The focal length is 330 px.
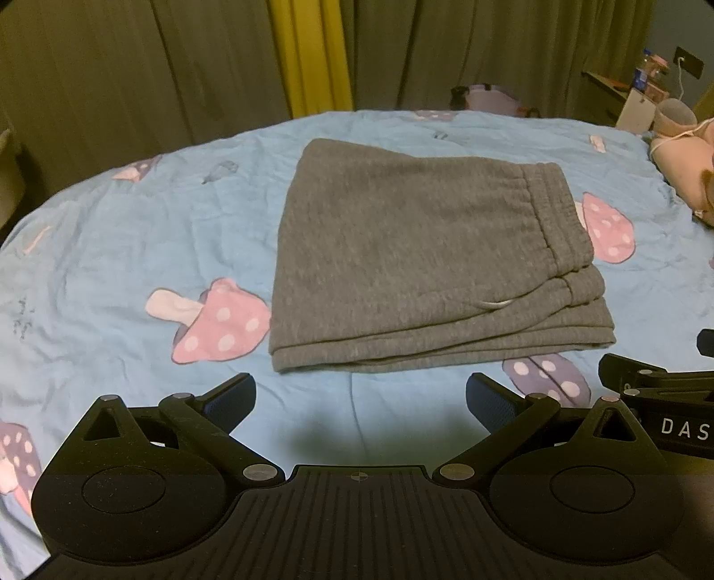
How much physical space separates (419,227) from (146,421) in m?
0.30

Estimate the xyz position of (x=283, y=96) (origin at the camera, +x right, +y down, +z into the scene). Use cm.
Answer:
(-27.0, -71.6, 102.2)

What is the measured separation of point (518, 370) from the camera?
27.5 cm

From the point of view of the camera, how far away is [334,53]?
888 mm

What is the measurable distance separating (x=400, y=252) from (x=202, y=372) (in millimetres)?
223

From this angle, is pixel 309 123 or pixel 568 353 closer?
pixel 568 353

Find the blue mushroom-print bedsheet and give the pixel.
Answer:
(112, 250)

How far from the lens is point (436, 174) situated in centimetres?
34.4

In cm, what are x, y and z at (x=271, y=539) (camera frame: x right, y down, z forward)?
(-1.4, 4.0, 4.3)

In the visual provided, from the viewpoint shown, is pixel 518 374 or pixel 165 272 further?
pixel 165 272

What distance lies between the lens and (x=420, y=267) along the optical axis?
0.31 metres

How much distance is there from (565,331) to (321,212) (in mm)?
269

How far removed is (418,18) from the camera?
2.843 feet

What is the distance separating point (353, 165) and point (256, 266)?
153 mm

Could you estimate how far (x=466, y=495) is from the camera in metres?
0.05

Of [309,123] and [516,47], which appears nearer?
[309,123]

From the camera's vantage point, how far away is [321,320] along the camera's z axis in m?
0.27

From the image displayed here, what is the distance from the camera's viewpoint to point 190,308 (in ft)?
1.05
